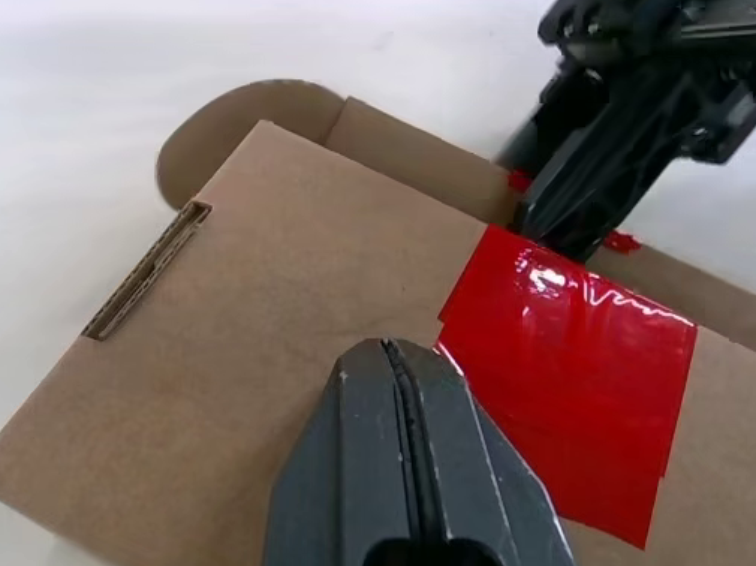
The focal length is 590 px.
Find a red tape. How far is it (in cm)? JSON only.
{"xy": [574, 363], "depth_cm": 10.8}
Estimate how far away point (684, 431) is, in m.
0.104
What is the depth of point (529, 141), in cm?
18.5
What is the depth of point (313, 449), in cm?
6.7
